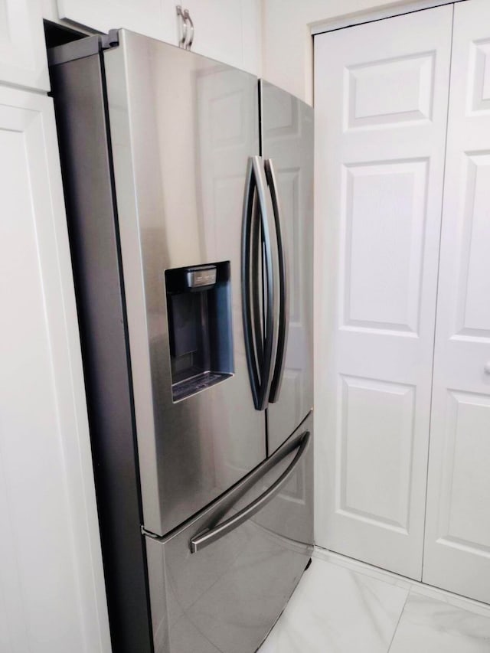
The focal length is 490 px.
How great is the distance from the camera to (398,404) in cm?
175

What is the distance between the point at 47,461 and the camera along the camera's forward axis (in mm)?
1048

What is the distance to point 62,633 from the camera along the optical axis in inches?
44.3

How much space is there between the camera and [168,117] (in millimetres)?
999

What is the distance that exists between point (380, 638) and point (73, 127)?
5.77ft

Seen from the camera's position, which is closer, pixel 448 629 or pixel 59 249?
pixel 59 249

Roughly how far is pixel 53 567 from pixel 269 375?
2.23ft

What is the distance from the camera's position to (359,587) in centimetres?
184

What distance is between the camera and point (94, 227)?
1035mm

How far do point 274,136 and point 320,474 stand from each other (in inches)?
50.9

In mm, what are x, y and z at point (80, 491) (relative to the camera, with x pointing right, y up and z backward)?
(-375, -376, -1122)

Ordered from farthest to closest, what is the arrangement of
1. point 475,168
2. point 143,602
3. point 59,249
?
1. point 475,168
2. point 143,602
3. point 59,249

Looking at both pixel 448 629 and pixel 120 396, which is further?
pixel 448 629

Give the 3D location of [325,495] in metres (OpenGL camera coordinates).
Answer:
(0.32, -0.68, -1.97)

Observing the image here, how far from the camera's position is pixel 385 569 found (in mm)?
1911

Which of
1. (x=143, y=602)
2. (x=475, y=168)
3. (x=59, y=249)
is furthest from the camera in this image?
(x=475, y=168)

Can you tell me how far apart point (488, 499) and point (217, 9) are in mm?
1754

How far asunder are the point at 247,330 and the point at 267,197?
35 cm

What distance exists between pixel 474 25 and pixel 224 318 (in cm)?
111

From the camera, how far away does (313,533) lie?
6.62 ft

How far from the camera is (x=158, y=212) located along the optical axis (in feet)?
3.28

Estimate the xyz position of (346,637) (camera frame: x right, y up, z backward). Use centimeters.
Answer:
(34, -103, -163)
